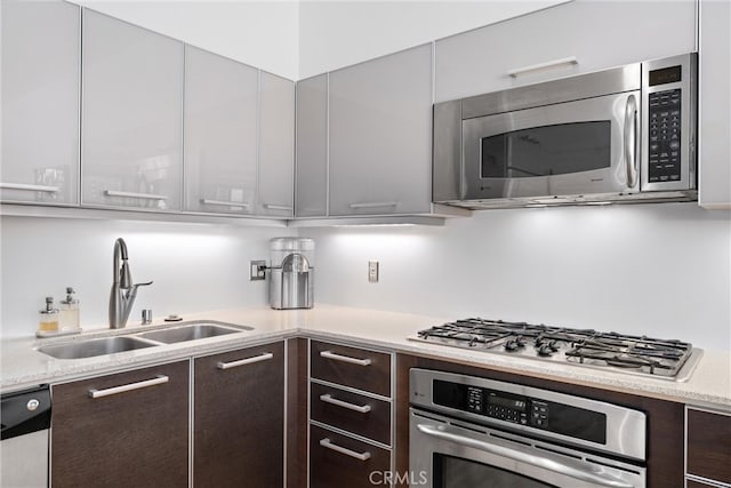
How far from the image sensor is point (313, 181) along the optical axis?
8.21ft

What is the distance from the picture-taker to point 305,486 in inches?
84.0

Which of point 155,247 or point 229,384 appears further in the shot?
point 155,247

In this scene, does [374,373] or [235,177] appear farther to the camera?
[235,177]

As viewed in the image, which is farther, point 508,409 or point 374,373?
point 374,373

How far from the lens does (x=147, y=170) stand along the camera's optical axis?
1.97m

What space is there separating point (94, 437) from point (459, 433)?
45.6 inches

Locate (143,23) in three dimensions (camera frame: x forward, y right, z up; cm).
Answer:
(222, -99, 98)

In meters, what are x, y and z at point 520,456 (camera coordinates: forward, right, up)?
(1.54, 0.48, -0.65)

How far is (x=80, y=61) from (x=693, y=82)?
2.02 meters

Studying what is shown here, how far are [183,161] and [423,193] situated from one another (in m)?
1.01

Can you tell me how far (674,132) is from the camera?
1.51m

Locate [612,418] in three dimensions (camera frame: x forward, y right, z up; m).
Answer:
(1.40, 0.69, -0.49)

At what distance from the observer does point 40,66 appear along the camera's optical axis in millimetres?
1667

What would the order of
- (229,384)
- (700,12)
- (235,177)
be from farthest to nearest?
1. (235,177)
2. (229,384)
3. (700,12)

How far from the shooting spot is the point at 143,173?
1954 millimetres

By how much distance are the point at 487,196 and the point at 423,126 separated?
0.44 m

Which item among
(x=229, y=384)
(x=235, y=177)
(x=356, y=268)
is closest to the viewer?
(x=229, y=384)

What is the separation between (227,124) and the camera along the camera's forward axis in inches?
88.7

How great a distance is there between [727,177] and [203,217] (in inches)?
75.0

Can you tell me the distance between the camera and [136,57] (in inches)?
75.9

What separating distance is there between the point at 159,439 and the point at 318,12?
7.69ft

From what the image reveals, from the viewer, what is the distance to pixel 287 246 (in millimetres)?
2752
